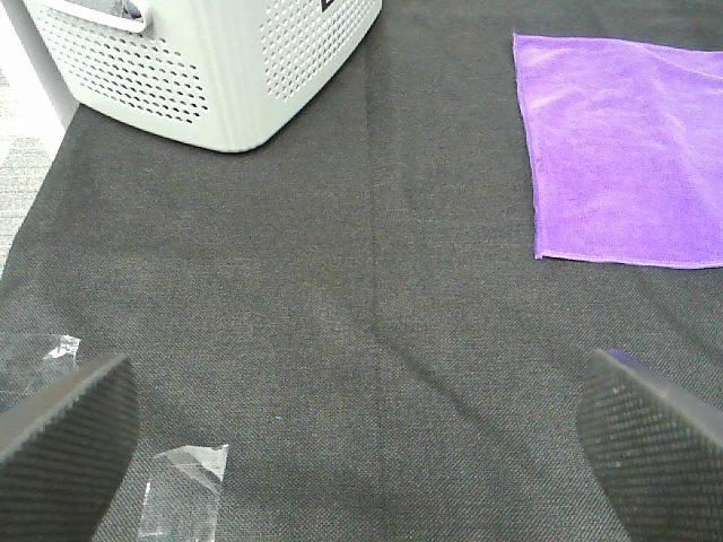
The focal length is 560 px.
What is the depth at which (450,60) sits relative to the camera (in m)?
0.62

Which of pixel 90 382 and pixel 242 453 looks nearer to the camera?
pixel 90 382

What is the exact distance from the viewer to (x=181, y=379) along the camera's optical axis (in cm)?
38.1

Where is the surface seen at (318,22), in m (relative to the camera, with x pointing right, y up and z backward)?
(-0.037, 0.202, -0.503)

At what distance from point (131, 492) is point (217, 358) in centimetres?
9.5

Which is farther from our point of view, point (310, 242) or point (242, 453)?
point (310, 242)

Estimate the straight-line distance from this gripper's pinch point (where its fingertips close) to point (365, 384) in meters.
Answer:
0.27

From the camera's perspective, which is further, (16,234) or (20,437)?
(16,234)

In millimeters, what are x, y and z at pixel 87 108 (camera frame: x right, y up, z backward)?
(-271, 137, -562)

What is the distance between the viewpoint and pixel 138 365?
1.274 ft

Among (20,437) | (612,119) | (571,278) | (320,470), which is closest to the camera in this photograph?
(20,437)

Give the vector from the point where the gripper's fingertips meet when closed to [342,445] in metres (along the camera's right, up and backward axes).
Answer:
(-0.010, -0.094, -0.232)

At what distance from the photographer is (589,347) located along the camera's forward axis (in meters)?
0.40

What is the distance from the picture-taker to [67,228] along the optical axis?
1.523 feet

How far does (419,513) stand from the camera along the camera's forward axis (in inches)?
12.93

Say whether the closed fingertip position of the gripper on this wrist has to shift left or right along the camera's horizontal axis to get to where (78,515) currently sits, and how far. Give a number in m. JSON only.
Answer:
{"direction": "left", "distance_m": 0.049}

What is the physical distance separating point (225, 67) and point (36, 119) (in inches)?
9.82

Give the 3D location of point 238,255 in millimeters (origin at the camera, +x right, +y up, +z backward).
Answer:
(-97, -8, -448)

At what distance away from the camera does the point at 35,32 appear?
50.9 centimetres

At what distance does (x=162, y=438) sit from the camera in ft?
1.17

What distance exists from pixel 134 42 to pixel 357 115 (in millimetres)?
212

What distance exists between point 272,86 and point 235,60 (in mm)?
53

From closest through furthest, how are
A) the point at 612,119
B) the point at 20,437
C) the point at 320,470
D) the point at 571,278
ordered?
the point at 20,437 → the point at 320,470 → the point at 571,278 → the point at 612,119

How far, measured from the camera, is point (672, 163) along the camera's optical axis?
509 mm

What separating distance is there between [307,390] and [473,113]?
1.080 feet

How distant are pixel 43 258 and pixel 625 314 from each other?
448mm

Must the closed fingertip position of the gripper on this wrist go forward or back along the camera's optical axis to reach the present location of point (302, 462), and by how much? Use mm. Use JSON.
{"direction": "forward", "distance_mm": 226}
